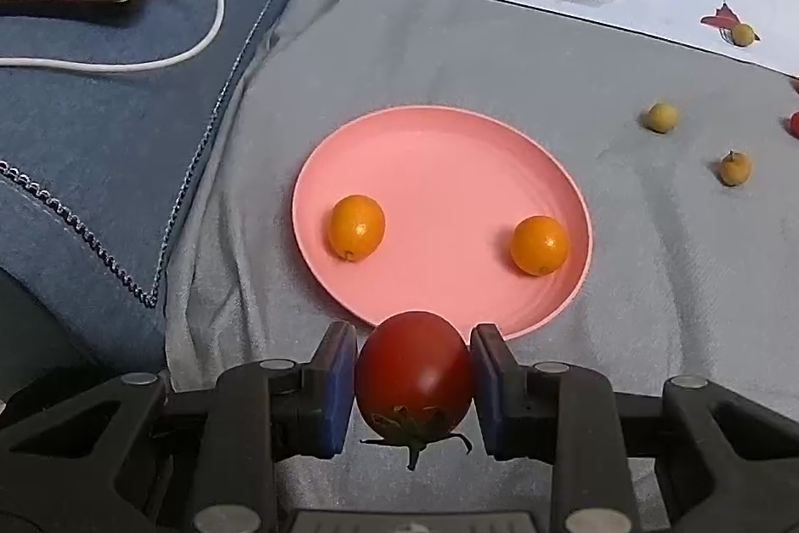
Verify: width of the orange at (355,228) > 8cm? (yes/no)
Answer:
no
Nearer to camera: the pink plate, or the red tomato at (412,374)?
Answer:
red tomato
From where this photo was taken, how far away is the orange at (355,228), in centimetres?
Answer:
39.3
